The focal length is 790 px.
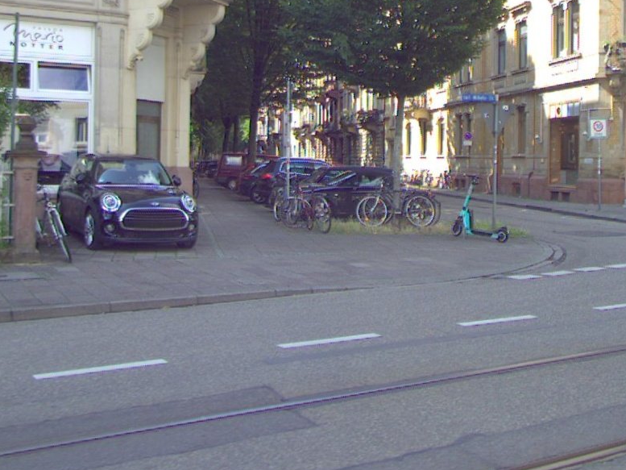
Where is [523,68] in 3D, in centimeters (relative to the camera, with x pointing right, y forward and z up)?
(915, 3440, 700)

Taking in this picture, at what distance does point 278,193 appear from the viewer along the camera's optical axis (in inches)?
735

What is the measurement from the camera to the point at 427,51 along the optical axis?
16.3m

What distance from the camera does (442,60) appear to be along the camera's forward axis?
1672cm

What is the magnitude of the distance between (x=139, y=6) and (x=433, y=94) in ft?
103

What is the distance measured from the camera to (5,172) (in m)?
11.5

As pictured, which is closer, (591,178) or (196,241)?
(196,241)

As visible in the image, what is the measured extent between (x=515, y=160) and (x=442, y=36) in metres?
20.5

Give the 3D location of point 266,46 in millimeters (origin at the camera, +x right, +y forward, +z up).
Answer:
(-2261, 37674, 8748)

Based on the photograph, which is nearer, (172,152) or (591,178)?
(172,152)

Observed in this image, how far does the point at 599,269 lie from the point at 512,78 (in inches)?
1014

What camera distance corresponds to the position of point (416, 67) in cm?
1668

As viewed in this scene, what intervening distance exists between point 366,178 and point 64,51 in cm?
706

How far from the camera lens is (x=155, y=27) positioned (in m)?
18.2

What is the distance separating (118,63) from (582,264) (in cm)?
1032

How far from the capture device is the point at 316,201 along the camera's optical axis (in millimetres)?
16199

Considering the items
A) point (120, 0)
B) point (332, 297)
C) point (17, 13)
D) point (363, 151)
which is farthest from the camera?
point (363, 151)

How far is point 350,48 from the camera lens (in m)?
16.8

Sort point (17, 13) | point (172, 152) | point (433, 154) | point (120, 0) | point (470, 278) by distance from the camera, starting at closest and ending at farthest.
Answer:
point (470, 278) → point (17, 13) → point (120, 0) → point (172, 152) → point (433, 154)

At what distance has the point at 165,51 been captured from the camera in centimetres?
1871

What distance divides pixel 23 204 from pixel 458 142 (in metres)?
33.8

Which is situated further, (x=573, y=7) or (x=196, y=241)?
(x=573, y=7)

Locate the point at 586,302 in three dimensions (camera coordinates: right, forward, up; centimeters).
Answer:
(280, 835, -65)
